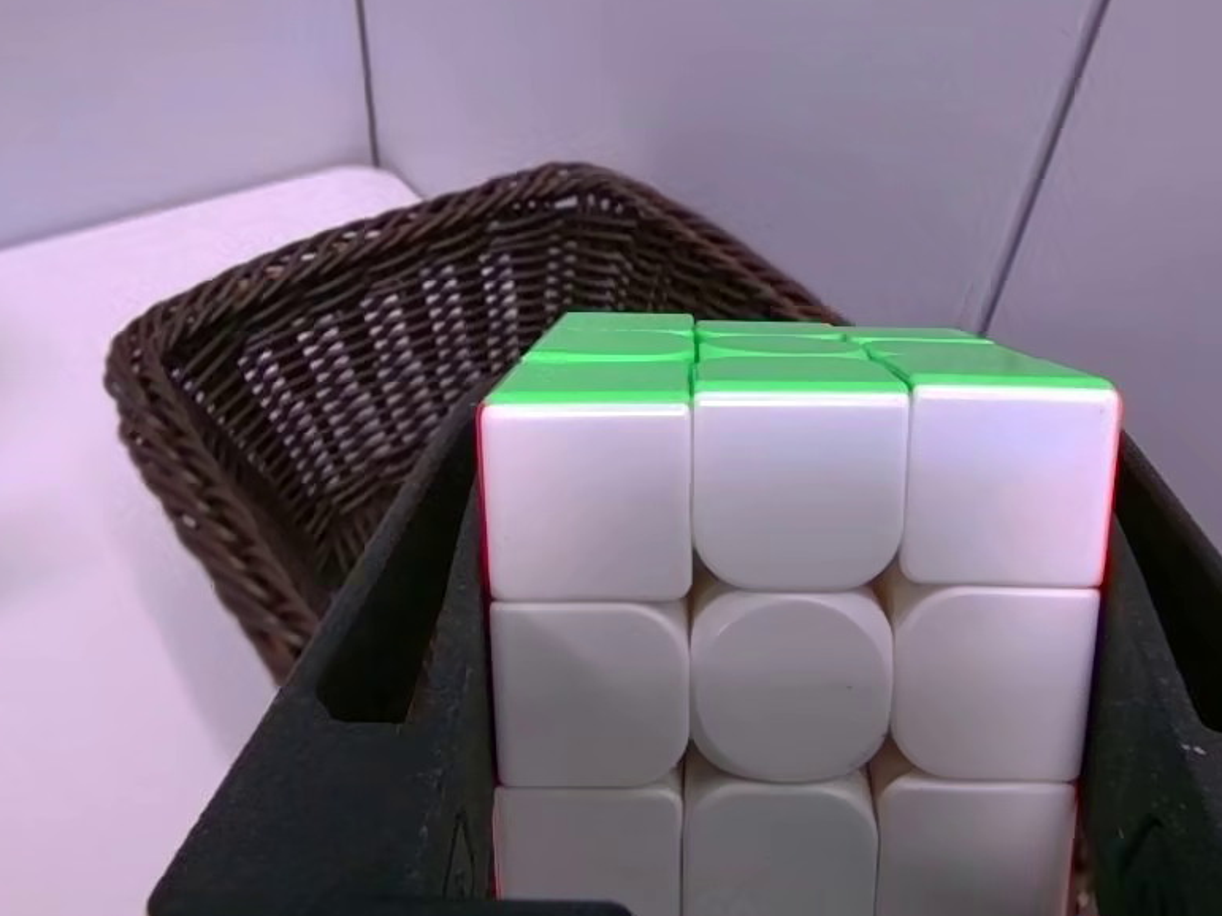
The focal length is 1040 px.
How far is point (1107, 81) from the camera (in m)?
0.254
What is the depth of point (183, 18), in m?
0.523
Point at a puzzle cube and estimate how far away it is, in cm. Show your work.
Position in the image: (791, 648)
Opposite edges: (689, 680), (890, 689)
Size in the image = √((890 - 689)² + (689 - 680)²) = 201 px
Physical size ≈ 2.0 cm
Distance from the camera = focal length · physical size / size in the image = 1040 · 2.0 / 201 = 10.3 cm
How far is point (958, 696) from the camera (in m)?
0.103
